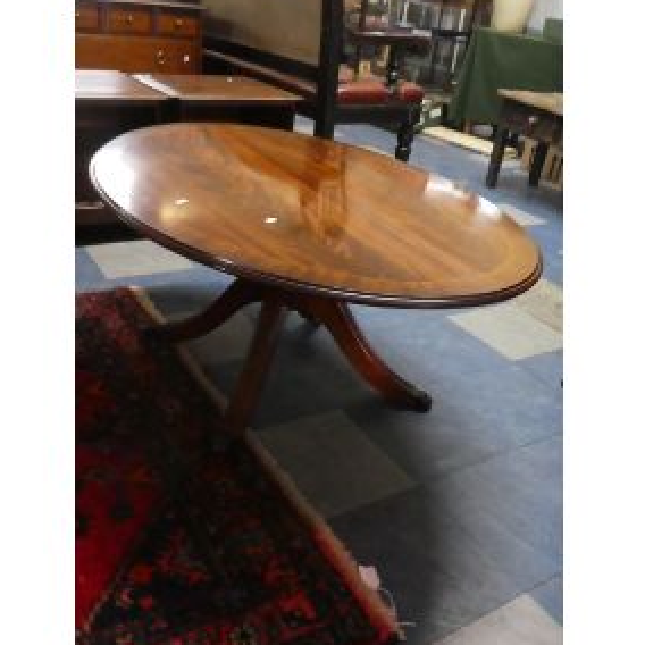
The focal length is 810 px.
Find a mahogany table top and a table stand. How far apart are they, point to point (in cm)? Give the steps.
Mahogany table top: at (314, 214), depth: about 161.7 cm
Table stand: at (271, 334), depth: about 187.7 cm
Difference in the image plane: about 25.1 cm
Depth difference = 187.7 - 161.7 = 26.0 cm
Total distance = sqrt(difference in the image plane^2 + depth difference^2) = sqrt(25.1^2 + 26.0^2) = 36.1 cm
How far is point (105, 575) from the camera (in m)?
1.541
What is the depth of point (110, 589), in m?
1.522
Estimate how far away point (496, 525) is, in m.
1.780
